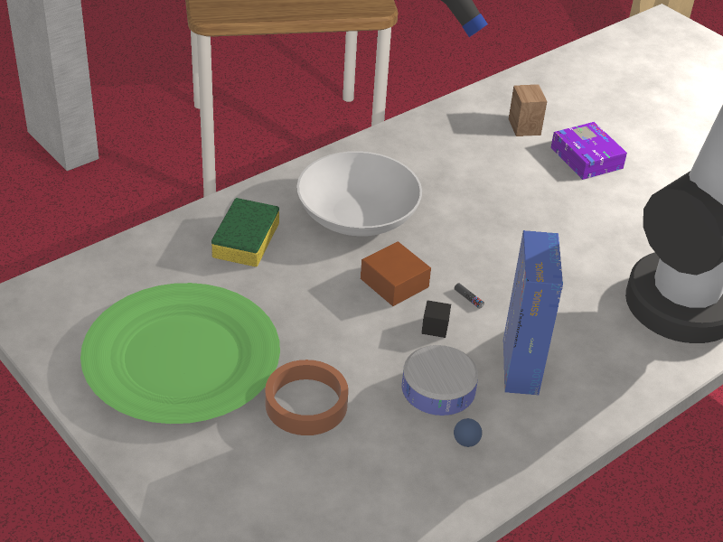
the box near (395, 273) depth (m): 1.47
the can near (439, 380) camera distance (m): 1.34
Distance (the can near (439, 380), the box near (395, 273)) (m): 0.19
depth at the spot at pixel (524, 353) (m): 1.33
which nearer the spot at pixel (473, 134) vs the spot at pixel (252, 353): spot at pixel (252, 353)
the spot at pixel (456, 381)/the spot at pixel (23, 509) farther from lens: spot at pixel (23, 509)
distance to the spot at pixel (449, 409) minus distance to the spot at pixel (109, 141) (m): -1.56
